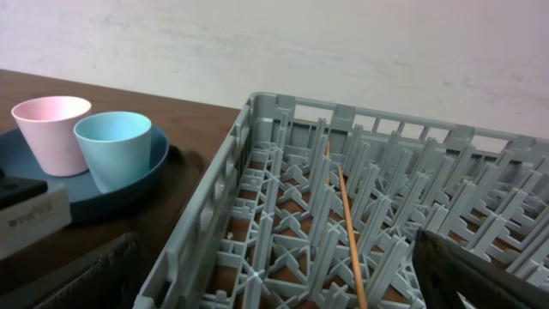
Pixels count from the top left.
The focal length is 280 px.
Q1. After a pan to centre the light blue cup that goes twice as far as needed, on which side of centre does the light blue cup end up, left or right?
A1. right

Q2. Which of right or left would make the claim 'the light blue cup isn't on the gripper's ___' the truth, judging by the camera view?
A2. right

